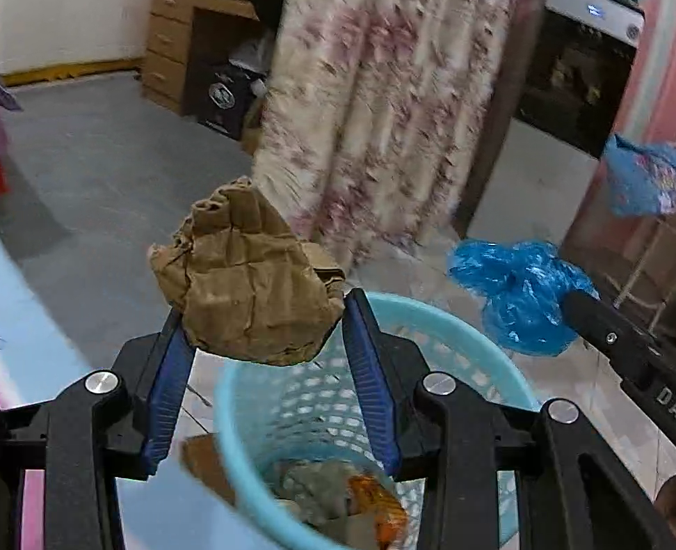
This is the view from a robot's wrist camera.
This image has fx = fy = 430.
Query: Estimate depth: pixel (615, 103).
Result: 111.9 cm
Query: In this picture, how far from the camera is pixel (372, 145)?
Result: 92.4 cm
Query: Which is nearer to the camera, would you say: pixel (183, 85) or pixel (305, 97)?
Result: Pixel (305, 97)
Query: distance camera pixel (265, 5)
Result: 124.1 cm
